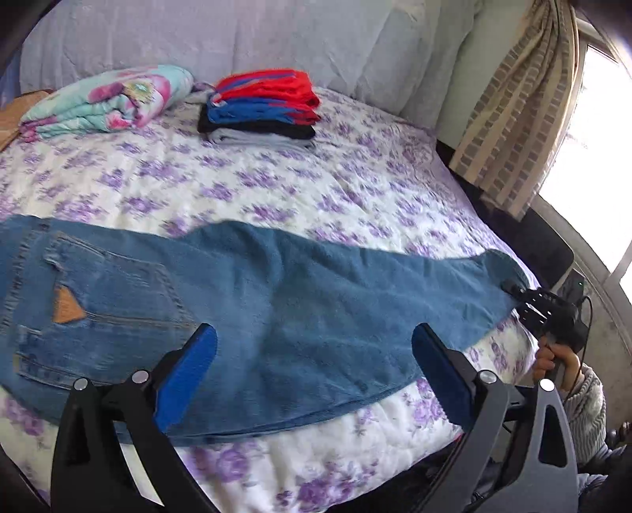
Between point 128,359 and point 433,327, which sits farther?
point 433,327

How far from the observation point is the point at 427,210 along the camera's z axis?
514 mm

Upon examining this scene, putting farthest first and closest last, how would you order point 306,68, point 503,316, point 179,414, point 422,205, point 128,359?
point 306,68 > point 422,205 > point 503,316 > point 128,359 > point 179,414

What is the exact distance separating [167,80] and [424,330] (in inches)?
28.71

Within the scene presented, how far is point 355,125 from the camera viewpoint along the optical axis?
70.7cm

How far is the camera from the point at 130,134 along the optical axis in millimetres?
313

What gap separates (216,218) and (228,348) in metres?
0.16

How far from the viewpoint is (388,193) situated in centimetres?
50.1

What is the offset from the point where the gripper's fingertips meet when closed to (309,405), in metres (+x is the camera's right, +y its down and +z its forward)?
(-0.002, 0.048, -0.011)

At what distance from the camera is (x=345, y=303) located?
0.18 m

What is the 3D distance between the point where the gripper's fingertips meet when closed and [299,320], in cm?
3.1

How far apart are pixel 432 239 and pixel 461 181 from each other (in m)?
0.54

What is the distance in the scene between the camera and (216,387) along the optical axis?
110 millimetres

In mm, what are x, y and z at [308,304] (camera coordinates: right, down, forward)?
(-4, 32, 174)

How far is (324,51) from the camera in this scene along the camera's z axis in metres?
0.60

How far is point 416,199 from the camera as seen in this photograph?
0.55m

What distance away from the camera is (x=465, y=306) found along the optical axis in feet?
0.82

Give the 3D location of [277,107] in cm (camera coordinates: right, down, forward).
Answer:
(-7.4, -30.9, 42.0)

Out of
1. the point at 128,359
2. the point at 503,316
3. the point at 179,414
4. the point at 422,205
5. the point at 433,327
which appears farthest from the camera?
the point at 422,205

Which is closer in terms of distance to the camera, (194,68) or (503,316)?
(503,316)

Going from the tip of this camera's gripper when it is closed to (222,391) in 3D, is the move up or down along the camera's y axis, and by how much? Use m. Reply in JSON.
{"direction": "down", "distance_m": 0.037}

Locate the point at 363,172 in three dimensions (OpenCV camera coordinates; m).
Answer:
(0.117, -0.206, 0.541)

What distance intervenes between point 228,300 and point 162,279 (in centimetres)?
5.1

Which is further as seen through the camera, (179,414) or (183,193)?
(183,193)

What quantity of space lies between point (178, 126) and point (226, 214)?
0.36 metres

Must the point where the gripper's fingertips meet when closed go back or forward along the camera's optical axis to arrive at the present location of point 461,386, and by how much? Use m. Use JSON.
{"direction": "back", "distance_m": 0.068}

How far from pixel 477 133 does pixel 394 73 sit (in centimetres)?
39.2
